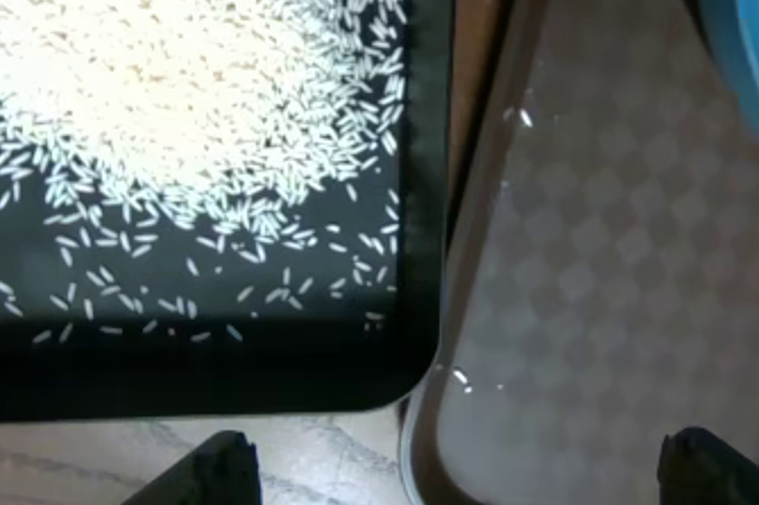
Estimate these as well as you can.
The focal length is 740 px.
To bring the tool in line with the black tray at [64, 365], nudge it left.
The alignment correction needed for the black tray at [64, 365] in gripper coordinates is 4.9 inches to the left and 3.0 inches down.
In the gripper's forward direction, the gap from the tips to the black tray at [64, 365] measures 4.7 inches.
